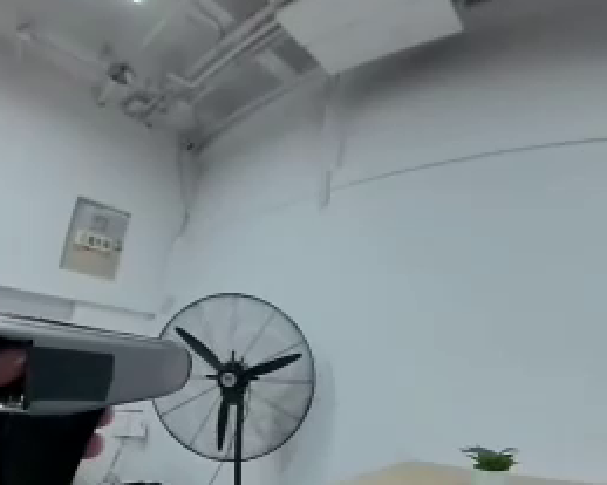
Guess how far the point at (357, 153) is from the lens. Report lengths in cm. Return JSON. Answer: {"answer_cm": 206}
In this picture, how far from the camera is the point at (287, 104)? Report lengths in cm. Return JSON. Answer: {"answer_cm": 284}
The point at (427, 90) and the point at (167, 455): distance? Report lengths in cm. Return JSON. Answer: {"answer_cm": 299}
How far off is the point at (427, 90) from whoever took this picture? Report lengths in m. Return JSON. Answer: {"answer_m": 1.89}
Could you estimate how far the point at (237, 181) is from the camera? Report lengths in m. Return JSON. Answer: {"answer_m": 2.88}
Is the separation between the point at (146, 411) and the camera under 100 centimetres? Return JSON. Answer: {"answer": false}
